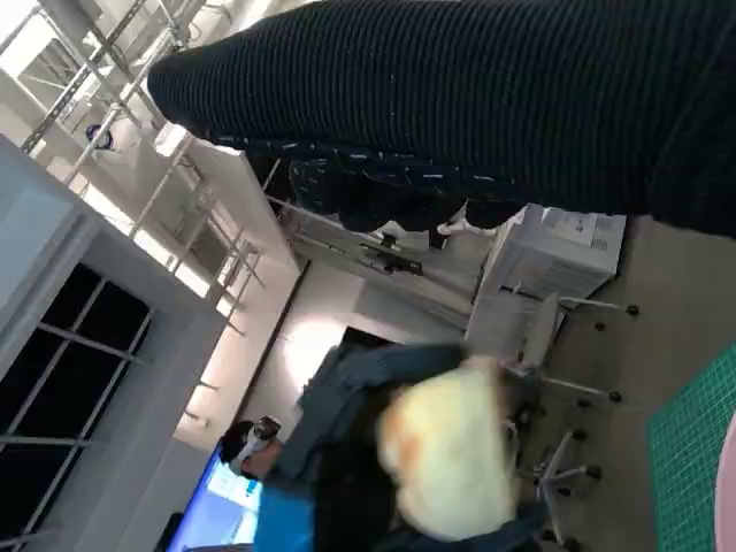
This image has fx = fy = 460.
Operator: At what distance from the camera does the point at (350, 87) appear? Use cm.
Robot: 10 centimetres.
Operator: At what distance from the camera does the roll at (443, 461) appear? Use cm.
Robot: 13 centimetres.
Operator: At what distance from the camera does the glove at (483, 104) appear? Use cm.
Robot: 10 centimetres.
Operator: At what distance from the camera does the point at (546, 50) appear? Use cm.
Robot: 9 centimetres.
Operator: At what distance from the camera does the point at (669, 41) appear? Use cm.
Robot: 8 centimetres.
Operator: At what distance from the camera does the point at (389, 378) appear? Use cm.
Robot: 16 centimetres.
